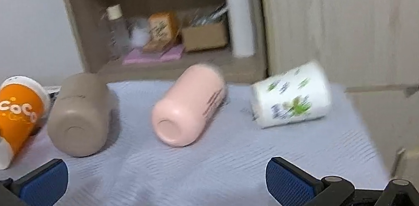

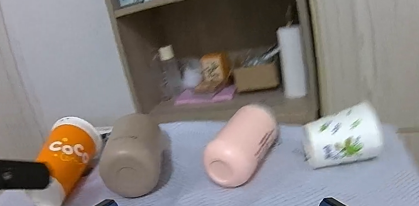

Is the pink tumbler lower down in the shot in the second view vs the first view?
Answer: Yes.
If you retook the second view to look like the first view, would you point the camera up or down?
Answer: Down.
